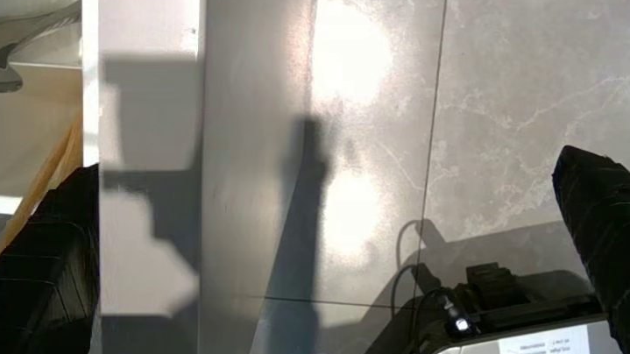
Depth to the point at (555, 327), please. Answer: Its depth is about 25.9 inches.
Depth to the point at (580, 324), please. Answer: Its depth is about 25.7 inches.
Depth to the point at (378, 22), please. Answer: Its depth is about 31.7 inches.
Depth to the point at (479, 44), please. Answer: Its depth is about 31.8 inches.
